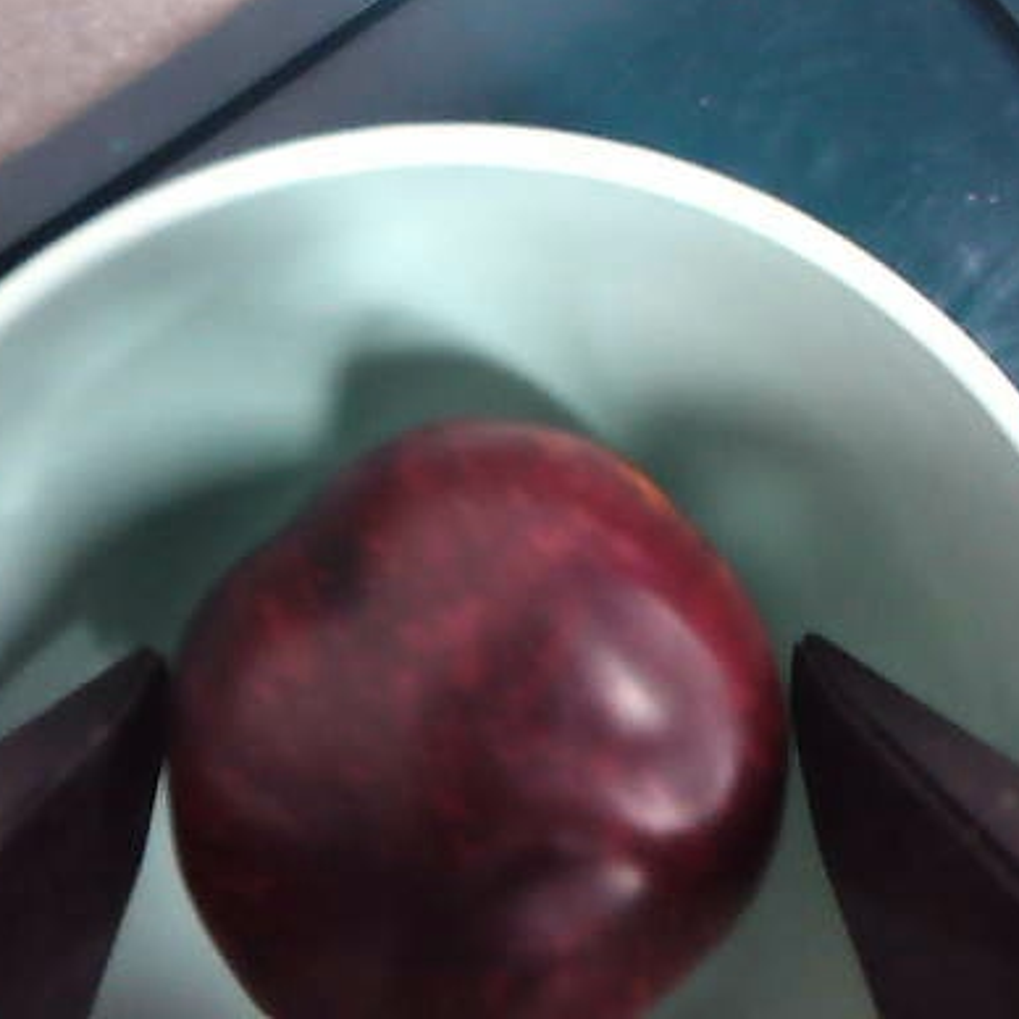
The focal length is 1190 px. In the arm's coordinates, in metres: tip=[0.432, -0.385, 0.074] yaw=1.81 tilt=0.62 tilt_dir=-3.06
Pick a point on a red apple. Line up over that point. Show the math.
Red apple: pixel (479, 715)
Spot straight below the gripper: (494, 676)
Gap right in the picture ≈ -0.004 m
Gap up in the picture ≈ -0.003 m
Picture right, in the arm's axes = (cos(yaw), sin(yaw)) = (cos(1.81), sin(1.81)) = (-0.237, 0.972)
Picture up, in the arm's axes = (-sin(yaw), cos(yaw)) = (-0.972, -0.237)
Move = gap right × picture right + gap up × picture up = -0.004 × (-0.237, 0.972) + (-0.003) × (-0.972, -0.237) = (0.004, -0.003) m
New position = tip + move = (0.432, -0.385) + (0.004, -0.003) = (0.436, -0.388) m
Distance to move = √(0.004² + (-0.003)²) = 0.005 m
Lined up to begin with (within 0.02 m)? 0.005 < 0.02, so yes
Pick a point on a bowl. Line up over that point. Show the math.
Bowl: pixel (135, 408)
Spot straight below the gripper: (494, 676)
Gap right in the picture ≈ -0.038 m
Gap up in the picture ≈ 0.028 m
Picture right, in the arm's axes = (cos(yaw), sin(yaw)) = (cos(1.81), sin(1.81)) = (-0.237, 0.972)
Picture up, in the arm's axes = (-sin(yaw), cos(yaw)) = (-0.972, -0.237)
Move = gap right × picture right + gap up × picture up = -0.038 × (-0.237, 0.972) + 0.028 × (-0.972, -0.237) = (-0.018, -0.044) m
New position = tip + move = (0.432, -0.385) + (-0.018, -0.044) = (0.414, -0.429) m
Distance to move = √((-0.018)² + (-0.044)²) = 0.048 m
Lined up to begin with (within 0.02 m)? 0.048 ≥ 0.02, so no
